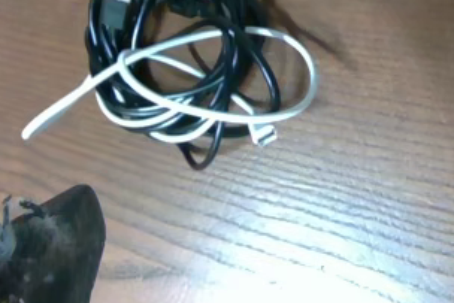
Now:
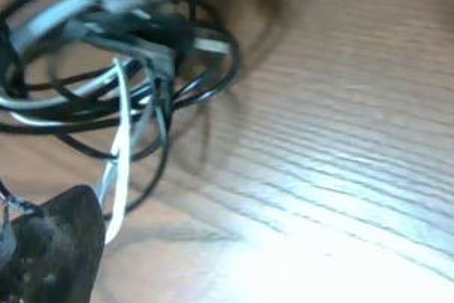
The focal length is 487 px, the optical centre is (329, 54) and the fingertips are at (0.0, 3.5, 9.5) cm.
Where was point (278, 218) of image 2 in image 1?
[222, 249]
